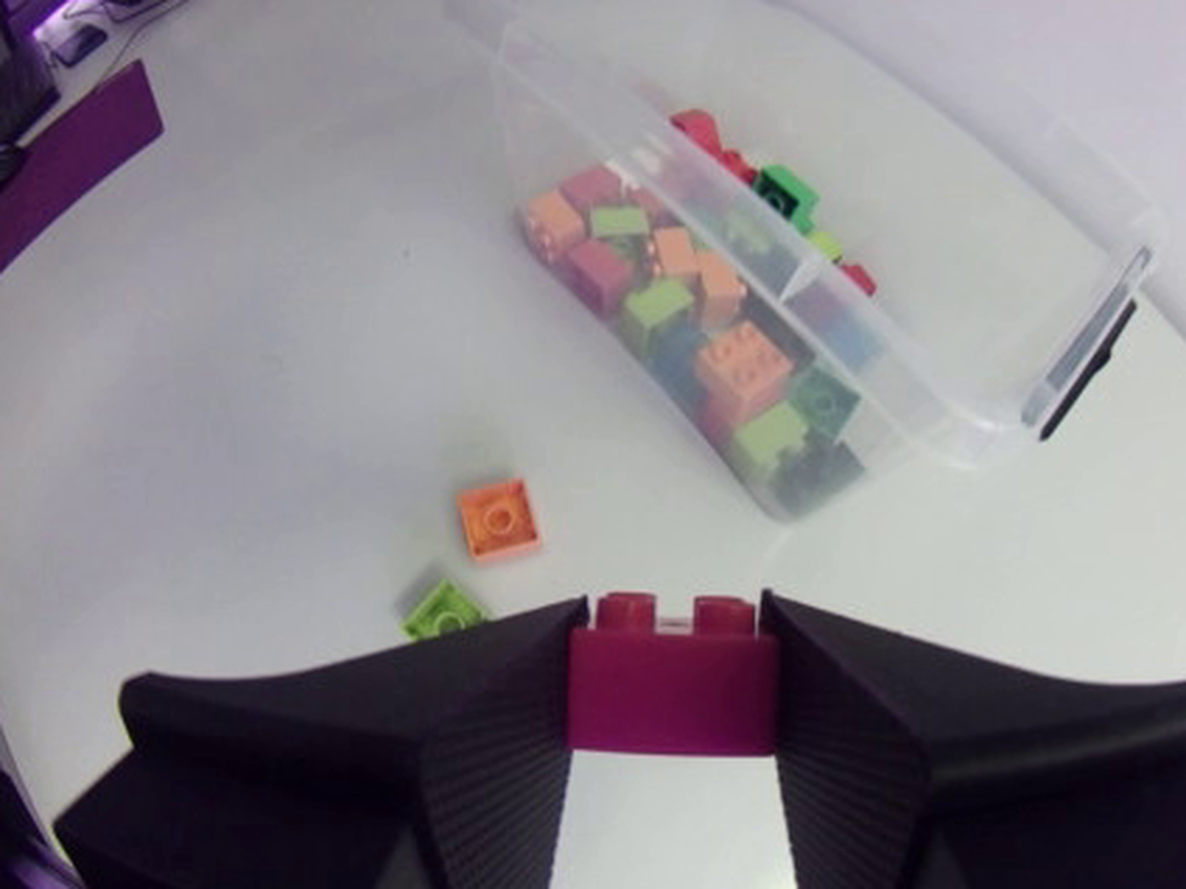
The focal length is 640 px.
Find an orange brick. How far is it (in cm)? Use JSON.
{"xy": [499, 512], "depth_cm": 28.0}
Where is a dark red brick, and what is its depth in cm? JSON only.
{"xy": [672, 672], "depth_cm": 9.0}
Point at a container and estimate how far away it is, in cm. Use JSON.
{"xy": [1041, 213], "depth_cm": 24.8}
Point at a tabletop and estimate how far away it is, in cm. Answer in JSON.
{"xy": [233, 339], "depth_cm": 31.2}
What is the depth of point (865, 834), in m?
0.051
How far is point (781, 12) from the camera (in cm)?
28.5
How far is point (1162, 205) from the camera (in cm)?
39.4
